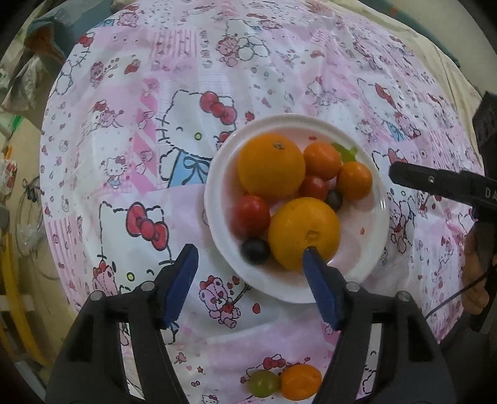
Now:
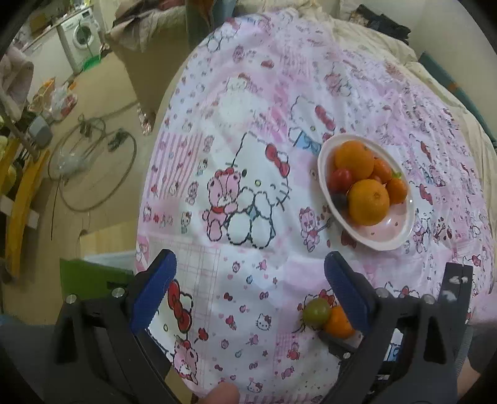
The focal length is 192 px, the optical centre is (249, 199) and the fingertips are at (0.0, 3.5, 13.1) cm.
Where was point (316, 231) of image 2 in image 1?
[232, 304]
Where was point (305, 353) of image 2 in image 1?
out of view
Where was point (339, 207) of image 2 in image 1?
[256, 259]
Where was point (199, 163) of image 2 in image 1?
[82, 256]
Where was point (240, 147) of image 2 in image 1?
[101, 229]
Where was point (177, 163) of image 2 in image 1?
[73, 253]
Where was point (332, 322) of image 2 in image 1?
[286, 385]
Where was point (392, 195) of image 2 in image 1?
[348, 193]
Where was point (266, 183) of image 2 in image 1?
[140, 272]
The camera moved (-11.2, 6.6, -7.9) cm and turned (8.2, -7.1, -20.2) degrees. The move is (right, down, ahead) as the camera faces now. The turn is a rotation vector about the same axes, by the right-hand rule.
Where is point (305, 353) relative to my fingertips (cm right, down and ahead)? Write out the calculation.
Match in image 1: out of view, so can't triangulate
Depth by eye: about 15.5 cm
Right of the camera: about 6.2 cm
Down from the camera: about 17.1 cm
From the fingertips = (right, down, depth) - fingertips = (6.2, 17.1, 15.5) - (0.0, 3.5, 13.1) = (6.2, 13.6, 2.4) cm
Between the fingers? no
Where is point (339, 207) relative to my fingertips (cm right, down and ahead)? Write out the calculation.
Match in image 1: (256, 259)
Lens distortion: small
Without the rotation = (256, 259) rotated by (-8.2, 7.1, 20.2) degrees = (253, 294)
Shift in y = 294 - 207 = 87 px
Pixels from centre = 294 - 199 = 95 px
Depth = (focal length * move down - pixels from centre * move ahead) / shift = (192 * 6.6 - 95 * (-7.9)) / 87 = (1267.2 - (-750.5)) / 87 = 2017.7 / 87 = 23.2 cm
Right of the camera: about 11.8 cm
Down from the camera: about 1.0 cm
From the fingertips = (right, down, depth) - fingertips = (11.8, 1.0, 23.2) - (0.0, 3.5, 13.1) = (11.8, -2.5, 10.1) cm
Between the fingers? no
